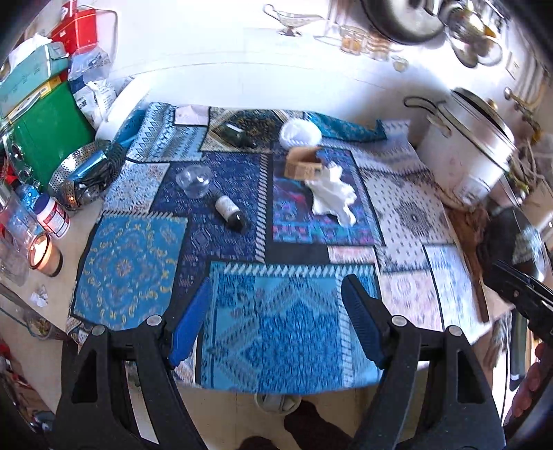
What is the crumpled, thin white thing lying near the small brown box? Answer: A crumpled tissue
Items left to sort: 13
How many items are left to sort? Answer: There are 13 items left to sort.
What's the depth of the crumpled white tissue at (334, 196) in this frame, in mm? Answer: 331mm
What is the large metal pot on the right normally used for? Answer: It is normally used for cooking food.
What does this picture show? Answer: A gripper's view looks down on a table covered with a blue and white patchwork cloth, with a few small items in the middle and kitchenware around the edges.
